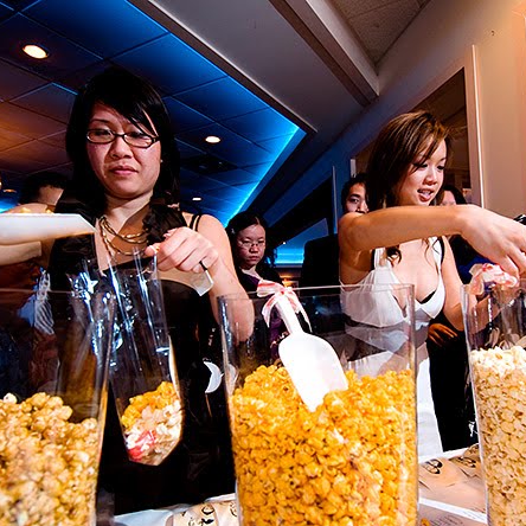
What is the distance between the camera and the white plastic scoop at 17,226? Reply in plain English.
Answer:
Looking through the camera, the white plastic scoop at 17,226 is about 607 millimeters away.
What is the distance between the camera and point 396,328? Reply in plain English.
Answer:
Looking through the camera, point 396,328 is about 694 millimeters away.
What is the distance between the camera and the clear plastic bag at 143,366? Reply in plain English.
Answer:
Looking through the camera, the clear plastic bag at 143,366 is about 777 millimeters away.
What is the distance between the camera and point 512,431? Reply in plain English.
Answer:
Looking through the camera, point 512,431 is about 716 millimeters away.
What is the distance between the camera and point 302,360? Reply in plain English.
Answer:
Looking through the camera, point 302,360 is about 677 millimeters away.
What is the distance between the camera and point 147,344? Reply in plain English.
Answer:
Looking through the camera, point 147,344 is about 796 millimeters away.
